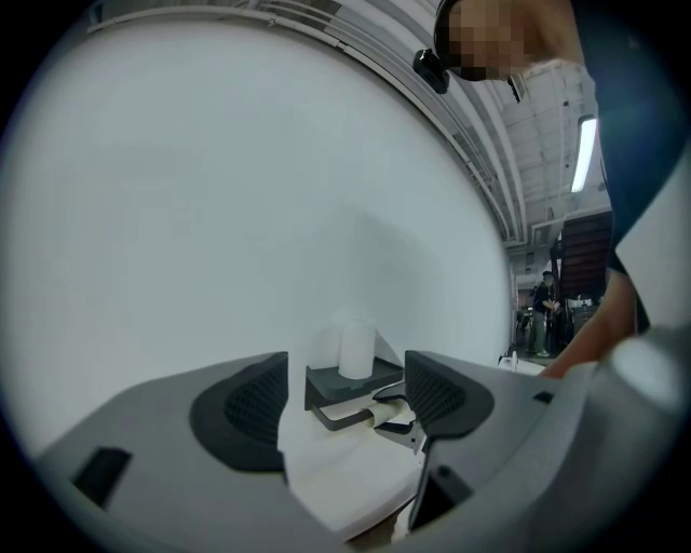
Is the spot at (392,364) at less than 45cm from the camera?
Yes
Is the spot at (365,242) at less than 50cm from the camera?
Yes
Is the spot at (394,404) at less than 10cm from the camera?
No
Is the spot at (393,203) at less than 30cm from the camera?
No
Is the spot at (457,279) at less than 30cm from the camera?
No
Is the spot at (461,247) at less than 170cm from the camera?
Yes
